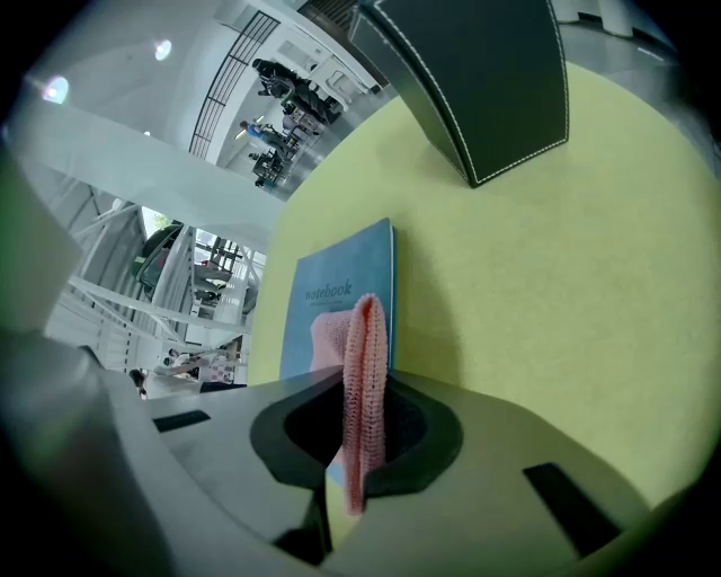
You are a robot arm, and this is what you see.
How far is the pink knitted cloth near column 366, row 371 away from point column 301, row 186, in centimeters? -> About 42.0 centimeters apart.
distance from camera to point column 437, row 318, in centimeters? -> Roughly 9.4 centimeters.
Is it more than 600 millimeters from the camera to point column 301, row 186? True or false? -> False.
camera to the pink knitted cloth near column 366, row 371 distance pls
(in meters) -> Close to 0.082 meters.
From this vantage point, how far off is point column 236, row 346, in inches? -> It's 101.1 inches away.
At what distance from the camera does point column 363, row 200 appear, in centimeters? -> 17.5 centimeters from the camera.
